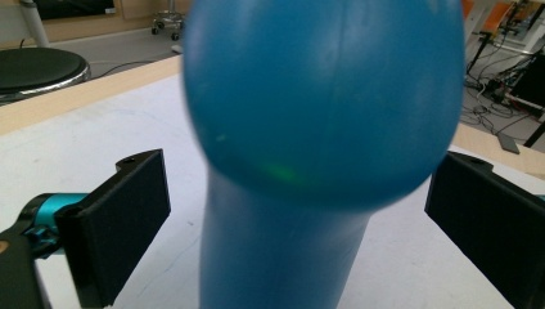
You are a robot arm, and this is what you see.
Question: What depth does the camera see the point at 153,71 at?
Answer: 417 millimeters

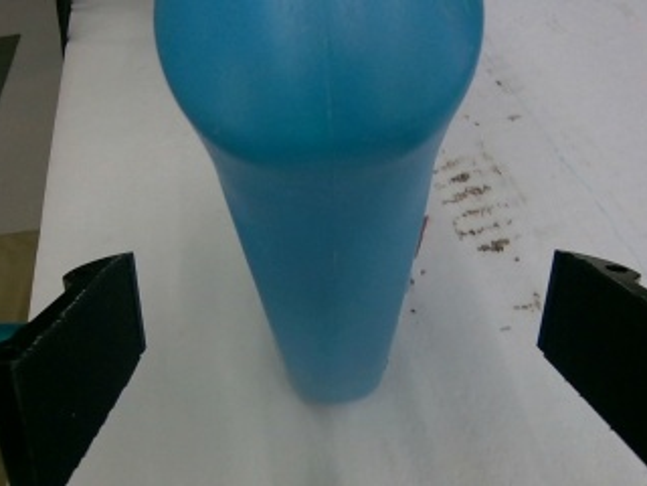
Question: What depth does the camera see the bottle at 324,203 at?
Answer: 68 millimeters

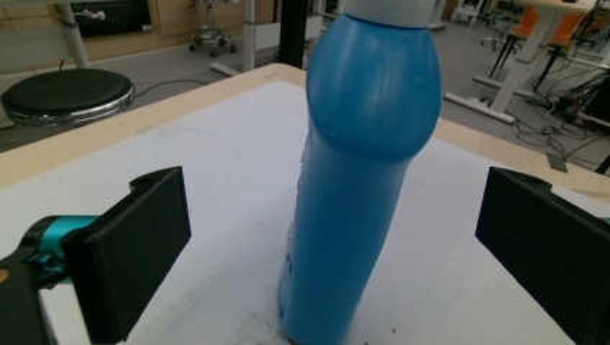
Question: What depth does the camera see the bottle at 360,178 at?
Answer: 107 millimeters

